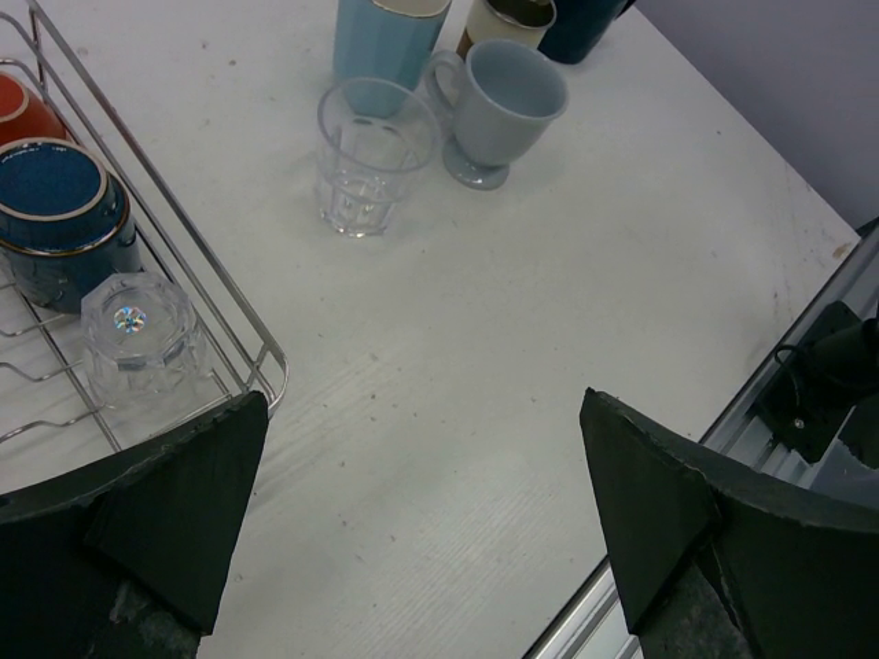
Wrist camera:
> From the camera, which is not to the right of the other, the grey-blue cup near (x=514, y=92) or the orange mug near (x=25, y=117)?
the orange mug
> Does the orange mug near (x=25, y=117) miss out on being the more distant of it and the grey-blue cup from the lens?
yes
> If someone wrongly assumed the orange mug near (x=25, y=117) and the grey-blue cup were equally far from the camera, would they overestimate or underestimate how big the orange mug near (x=25, y=117) is compared with the grey-blue cup?
overestimate
> To make the grey-blue cup's bounding box enclose the orange mug near (x=25, y=117) as well, do you extend it on the left or right side?
left
